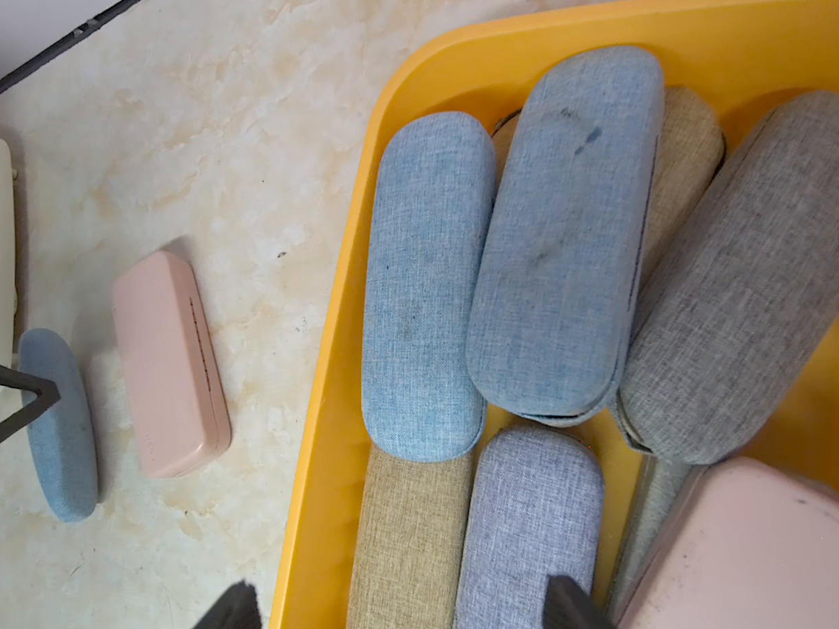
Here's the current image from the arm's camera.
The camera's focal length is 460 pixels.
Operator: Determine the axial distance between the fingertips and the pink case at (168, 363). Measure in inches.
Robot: Approximately 9.8 in.
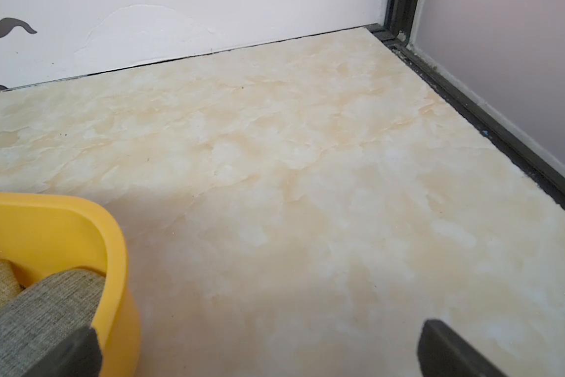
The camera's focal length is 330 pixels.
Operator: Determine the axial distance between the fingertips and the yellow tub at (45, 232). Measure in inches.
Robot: Approximately 3.6 in.
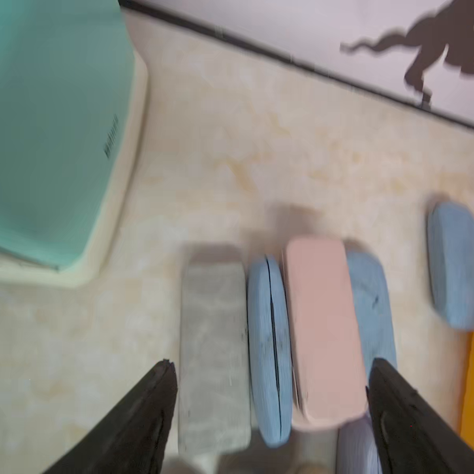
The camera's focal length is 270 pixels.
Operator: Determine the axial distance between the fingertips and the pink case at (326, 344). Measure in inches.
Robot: Approximately 4.4 in.
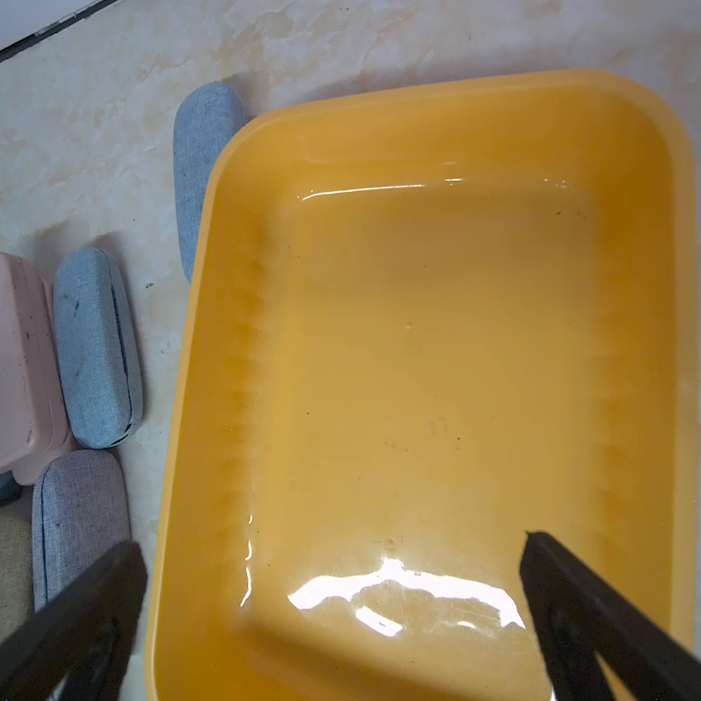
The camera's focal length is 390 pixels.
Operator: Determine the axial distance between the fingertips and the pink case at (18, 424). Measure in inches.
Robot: Approximately 6.9 in.
